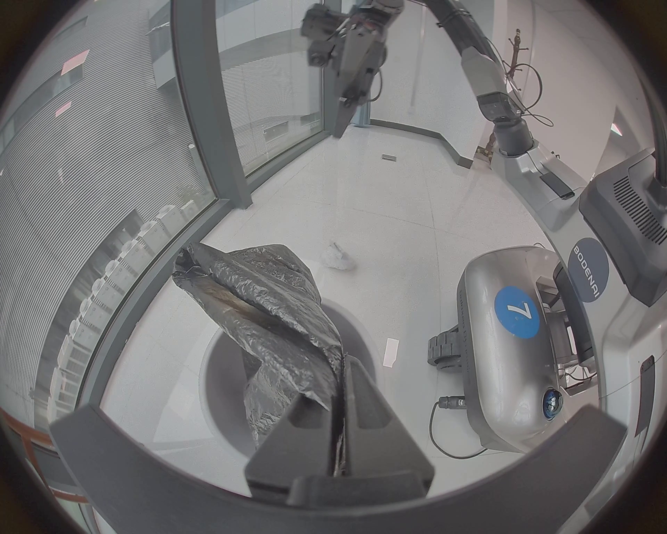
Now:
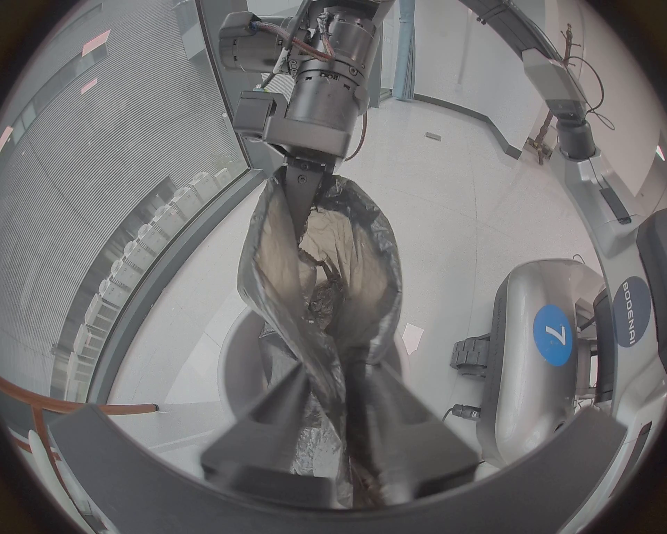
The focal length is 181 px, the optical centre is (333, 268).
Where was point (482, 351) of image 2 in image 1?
[454, 342]
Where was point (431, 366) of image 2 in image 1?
[411, 368]
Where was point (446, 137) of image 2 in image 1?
[401, 157]
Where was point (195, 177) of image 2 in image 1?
[161, 210]
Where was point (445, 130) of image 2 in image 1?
[399, 150]
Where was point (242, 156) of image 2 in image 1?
[209, 186]
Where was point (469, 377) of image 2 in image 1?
[449, 370]
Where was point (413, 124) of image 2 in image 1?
[369, 147]
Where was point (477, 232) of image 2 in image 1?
[435, 238]
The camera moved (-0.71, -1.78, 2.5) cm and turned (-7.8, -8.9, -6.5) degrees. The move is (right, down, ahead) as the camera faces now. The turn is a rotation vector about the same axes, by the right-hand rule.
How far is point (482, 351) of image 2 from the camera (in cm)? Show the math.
In image 1: (454, 342)
Lens distortion: too large to triangulate
Estimated depth ≈ 26.9 cm
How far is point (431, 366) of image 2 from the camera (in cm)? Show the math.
In image 1: (411, 368)
Lens distortion: too large to triangulate
Estimated depth ≈ 36.8 cm
